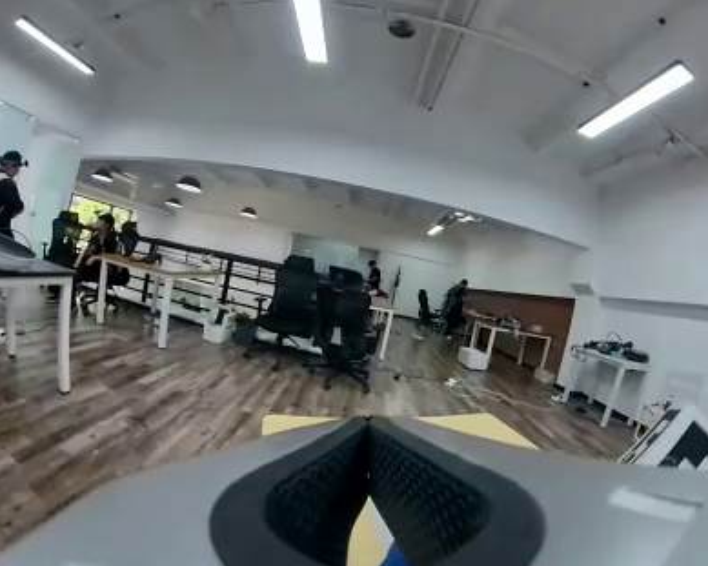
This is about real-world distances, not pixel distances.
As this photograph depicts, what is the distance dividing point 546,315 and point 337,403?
414.7 cm

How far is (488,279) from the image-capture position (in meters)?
5.287

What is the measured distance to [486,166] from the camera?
3214 mm

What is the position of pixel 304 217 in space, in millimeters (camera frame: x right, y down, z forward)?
(-994, -1321, 5413)

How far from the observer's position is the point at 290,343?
10.059 ft

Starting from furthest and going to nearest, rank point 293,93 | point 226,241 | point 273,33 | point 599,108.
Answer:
point 226,241 > point 293,93 > point 273,33 > point 599,108

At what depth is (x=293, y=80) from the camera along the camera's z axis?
317.6 cm

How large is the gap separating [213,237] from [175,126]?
8.286ft

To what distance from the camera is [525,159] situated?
10.501ft

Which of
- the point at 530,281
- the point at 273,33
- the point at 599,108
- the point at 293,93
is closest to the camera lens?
the point at 599,108

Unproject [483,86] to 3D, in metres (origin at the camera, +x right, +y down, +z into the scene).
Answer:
(1.481, -2.300, 2.599)

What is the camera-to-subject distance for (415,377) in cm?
313.2

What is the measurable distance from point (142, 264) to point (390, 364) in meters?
3.063

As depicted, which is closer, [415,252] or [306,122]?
[306,122]

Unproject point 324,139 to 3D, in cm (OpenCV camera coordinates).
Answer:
(-37.8, -181.7, 323.2)

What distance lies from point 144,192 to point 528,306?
8.141 m

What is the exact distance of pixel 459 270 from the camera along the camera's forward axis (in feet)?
17.759

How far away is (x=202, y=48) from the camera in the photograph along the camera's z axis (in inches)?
110.51

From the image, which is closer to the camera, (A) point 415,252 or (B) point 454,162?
(B) point 454,162

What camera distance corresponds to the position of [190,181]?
4.720m

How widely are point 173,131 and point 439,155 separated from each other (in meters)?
3.688

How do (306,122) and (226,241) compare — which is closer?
(306,122)

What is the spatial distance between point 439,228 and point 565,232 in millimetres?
2388
